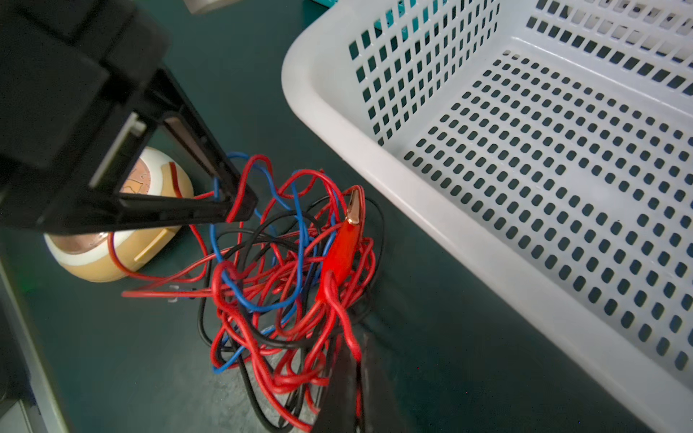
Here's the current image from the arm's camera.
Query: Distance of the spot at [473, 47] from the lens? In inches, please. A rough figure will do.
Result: About 8 in from the camera.
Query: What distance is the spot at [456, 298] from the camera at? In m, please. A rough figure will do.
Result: Somewhere near 0.17 m.
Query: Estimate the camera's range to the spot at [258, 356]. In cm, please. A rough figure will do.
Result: 11 cm or so.
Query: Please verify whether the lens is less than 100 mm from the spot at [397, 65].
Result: No
